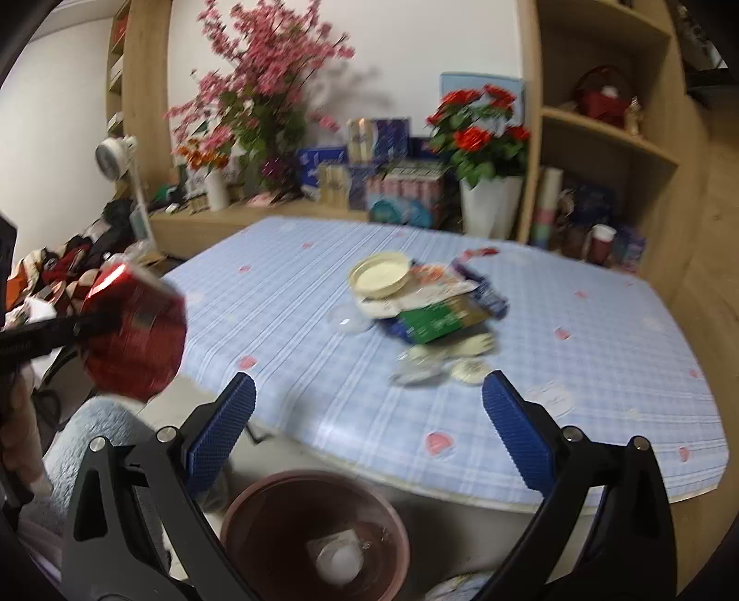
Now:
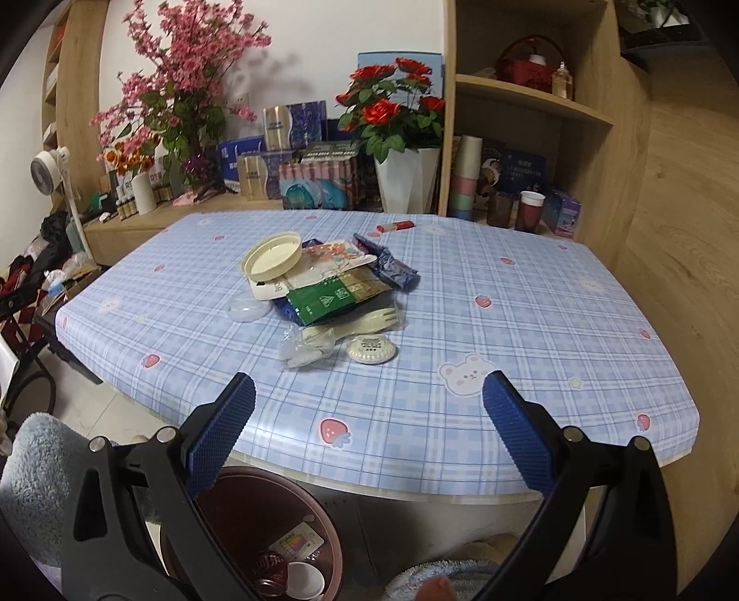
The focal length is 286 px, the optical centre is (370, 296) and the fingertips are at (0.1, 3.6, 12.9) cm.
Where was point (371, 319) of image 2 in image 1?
[471, 343]
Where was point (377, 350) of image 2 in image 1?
[477, 373]
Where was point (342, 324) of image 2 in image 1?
[447, 347]
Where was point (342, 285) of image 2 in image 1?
[449, 311]
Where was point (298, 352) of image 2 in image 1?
[410, 371]
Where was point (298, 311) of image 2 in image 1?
[410, 332]
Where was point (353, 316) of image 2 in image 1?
[456, 340]
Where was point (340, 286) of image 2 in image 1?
[448, 312]
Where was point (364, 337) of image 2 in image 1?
[466, 360]
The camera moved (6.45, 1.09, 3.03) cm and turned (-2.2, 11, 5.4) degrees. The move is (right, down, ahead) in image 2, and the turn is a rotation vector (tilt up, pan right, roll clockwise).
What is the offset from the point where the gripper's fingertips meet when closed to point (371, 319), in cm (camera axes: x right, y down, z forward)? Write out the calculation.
Same point in image 1: (471, 343)
Lens distortion: too large to triangulate
Estimated depth ≈ 33.4 cm
Right of the camera = (x − centre x) × depth / focal length = (371 − 370) × 33.4 / 286 = 0.1 cm
Down from the camera = (y − centre y) × depth / focal length = (319 − 296) × 33.4 / 286 = 2.7 cm
Offset = (right, down, depth) − fingertips = (0.1, 2.7, 33.4) − (0.1, 3.6, 12.9) = (0.0, -0.9, 20.5) cm
Between the fingers? no
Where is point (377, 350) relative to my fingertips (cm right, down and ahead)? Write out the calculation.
Same point in image 1: (477, 373)
Lens distortion: too large to triangulate
Estimated depth ≈ 29.9 cm
Right of the camera = (x − centre x) × depth / focal length = (377 − 370) × 29.9 / 286 = 0.7 cm
Down from the camera = (y − centre y) × depth / focal length = (350 − 296) × 29.9 / 286 = 5.6 cm
Offset = (right, down, depth) − fingertips = (0.7, 5.6, 29.9) − (0.1, 3.6, 12.9) = (0.6, 2.0, 17.0) cm
Between the fingers? no
